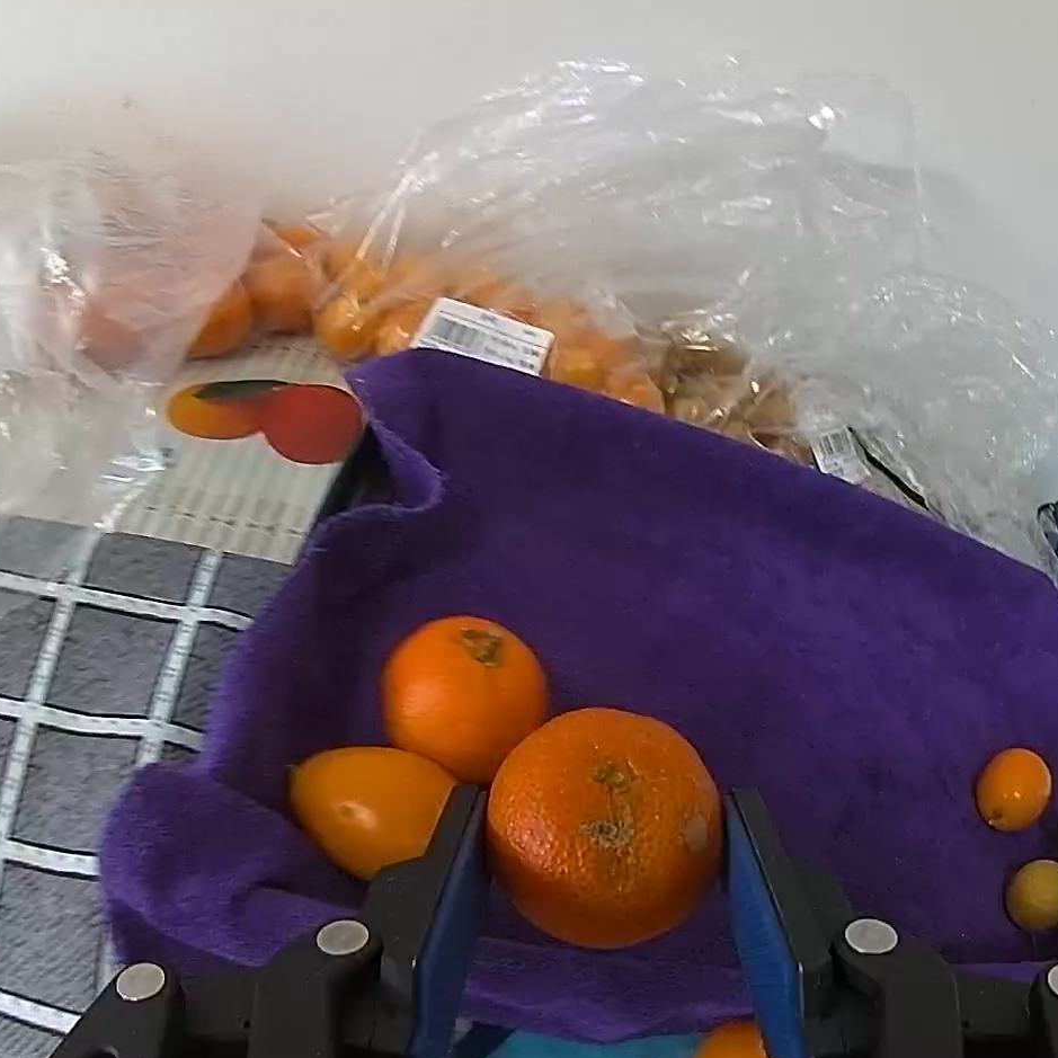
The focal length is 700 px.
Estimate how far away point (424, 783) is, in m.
0.147
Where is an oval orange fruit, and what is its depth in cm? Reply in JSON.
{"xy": [367, 805], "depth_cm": 13.9}
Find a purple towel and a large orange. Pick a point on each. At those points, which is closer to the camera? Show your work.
Purple towel: at (837, 647), depth: about 26.4 cm
Large orange: at (605, 815), depth: about 10.4 cm
Depths: 10.4 < 26.4
Answer: large orange
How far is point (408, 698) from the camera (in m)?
0.158
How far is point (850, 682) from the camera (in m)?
0.254
